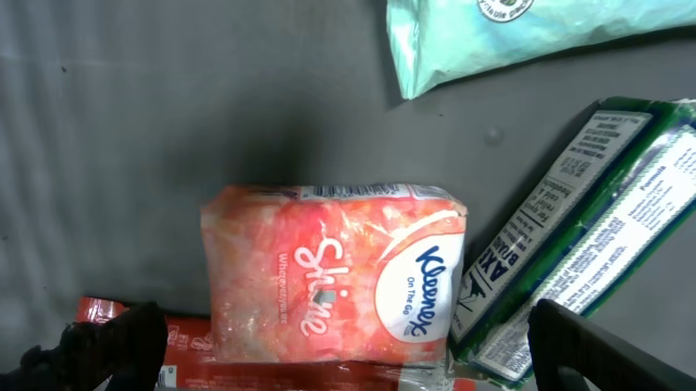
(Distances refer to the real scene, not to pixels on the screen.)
**Give me the direct distance from the point at (230, 299) to the point at (309, 305).**
The point at (230, 299) and the point at (309, 305) are 23mm apart.

**Is the point at (94, 302) in front of the point at (510, 38), as seen from the camera? True or false?**
False.

**Say the depth of the point at (566, 298).**
The distance from the camera to the point at (566, 298) is 100mm.

**How far is the point at (351, 222) located from the point at (566, 298)?**
The Euclidean distance from the point at (351, 222) to the point at (566, 298) measures 65mm.

**How far is the point at (230, 299) from where the picture was taken?**
Seen from the camera, the point at (230, 299) lies at a depth of 101mm.

**What's the depth to the point at (351, 222)?**
The range from the camera to the point at (351, 222) is 97mm.

**Let me know the depth of the point at (548, 29).**
The distance between the camera and the point at (548, 29) comes out to 85mm.

**Depth reading at the point at (309, 305)?**
The photo places the point at (309, 305) at a depth of 101mm.

